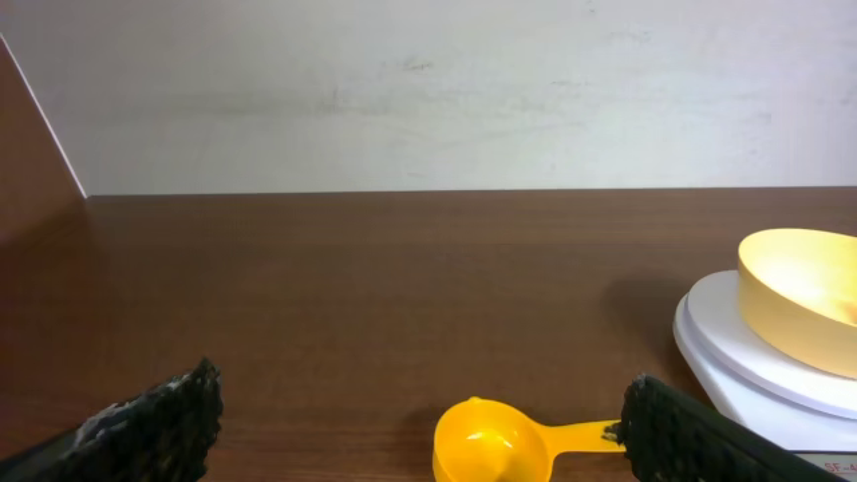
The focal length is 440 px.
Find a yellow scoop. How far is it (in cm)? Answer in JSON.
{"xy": [496, 447], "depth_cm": 25.8}
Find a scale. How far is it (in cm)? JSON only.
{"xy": [790, 400], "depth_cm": 26.3}
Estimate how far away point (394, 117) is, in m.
0.579
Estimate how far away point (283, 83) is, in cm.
56.3
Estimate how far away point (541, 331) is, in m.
0.363
